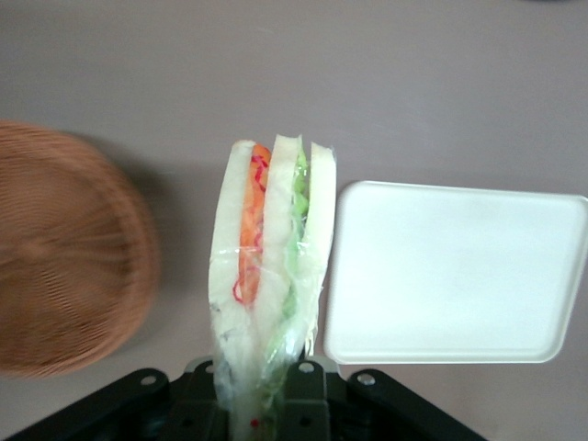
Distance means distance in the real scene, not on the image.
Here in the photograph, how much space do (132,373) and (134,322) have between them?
344 millimetres

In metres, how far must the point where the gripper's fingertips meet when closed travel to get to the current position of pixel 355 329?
0.369

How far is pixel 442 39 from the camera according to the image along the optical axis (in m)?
0.436

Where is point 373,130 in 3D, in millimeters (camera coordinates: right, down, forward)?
(98, -120, 451)

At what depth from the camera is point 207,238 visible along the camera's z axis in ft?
1.498

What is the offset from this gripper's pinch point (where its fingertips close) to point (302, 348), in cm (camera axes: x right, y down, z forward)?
(1.4, -1.0, -4.2)

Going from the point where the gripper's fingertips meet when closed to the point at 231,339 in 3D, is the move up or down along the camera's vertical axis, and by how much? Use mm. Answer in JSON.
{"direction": "up", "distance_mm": 17}

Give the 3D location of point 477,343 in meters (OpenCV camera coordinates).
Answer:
(0.274, 0.179, 0.537)

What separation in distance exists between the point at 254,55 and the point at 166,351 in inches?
15.69

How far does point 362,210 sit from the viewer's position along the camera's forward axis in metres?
0.468

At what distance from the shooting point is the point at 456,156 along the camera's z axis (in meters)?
0.470

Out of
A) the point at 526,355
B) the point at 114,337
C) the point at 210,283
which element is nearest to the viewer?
the point at 210,283

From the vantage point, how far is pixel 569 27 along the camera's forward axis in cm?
45.0

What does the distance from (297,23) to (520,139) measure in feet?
1.078

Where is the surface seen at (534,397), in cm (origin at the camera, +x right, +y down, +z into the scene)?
(38.5, 27.9, 57.4)

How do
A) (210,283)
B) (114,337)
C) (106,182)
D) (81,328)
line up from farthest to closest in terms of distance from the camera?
(81,328) → (114,337) → (106,182) → (210,283)

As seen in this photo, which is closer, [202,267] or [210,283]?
[210,283]

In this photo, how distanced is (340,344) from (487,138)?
1.132 ft

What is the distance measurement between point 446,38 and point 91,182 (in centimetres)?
46.0

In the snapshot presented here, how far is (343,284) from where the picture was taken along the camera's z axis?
19.24 inches

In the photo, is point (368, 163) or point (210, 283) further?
point (368, 163)

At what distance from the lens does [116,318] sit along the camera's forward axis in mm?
431

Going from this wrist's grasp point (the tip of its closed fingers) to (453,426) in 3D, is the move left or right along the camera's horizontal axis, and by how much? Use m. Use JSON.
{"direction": "right", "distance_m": 0.051}

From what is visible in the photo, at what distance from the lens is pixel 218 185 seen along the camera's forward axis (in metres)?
0.444

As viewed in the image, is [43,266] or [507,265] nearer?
[43,266]

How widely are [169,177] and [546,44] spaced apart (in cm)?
50.3

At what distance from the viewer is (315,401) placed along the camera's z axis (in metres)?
0.093
